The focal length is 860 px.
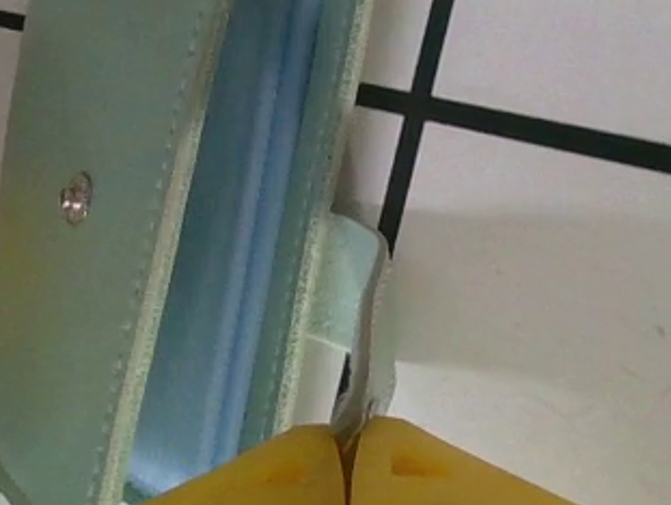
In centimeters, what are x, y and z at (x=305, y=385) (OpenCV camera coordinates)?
(-0.5, 2.2, 14.5)

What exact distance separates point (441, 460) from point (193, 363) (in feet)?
0.188

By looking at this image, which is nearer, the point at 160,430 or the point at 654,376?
the point at 654,376

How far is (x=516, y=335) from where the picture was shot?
12.5cm

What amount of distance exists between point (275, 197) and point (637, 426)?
0.059 metres

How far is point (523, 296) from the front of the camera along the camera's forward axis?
4.89 inches

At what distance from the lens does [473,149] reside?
0.128m

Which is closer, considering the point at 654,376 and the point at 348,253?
the point at 654,376

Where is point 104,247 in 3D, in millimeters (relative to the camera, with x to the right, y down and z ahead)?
(-36, -1, 132)

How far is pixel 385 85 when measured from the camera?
0.450 ft

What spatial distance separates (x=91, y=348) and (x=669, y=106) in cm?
9.1

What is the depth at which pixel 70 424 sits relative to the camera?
0.135 meters

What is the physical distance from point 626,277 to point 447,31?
1.81 inches

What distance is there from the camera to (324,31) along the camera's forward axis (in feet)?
0.404

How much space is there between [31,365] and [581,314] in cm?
9.3

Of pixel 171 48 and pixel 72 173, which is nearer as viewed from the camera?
pixel 171 48

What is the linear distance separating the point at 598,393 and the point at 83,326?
78 mm

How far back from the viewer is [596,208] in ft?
0.387

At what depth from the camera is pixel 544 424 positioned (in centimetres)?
12.2

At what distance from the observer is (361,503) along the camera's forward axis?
0.075 m

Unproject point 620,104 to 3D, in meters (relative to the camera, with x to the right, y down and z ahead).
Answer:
(0.039, -0.020, 0.116)
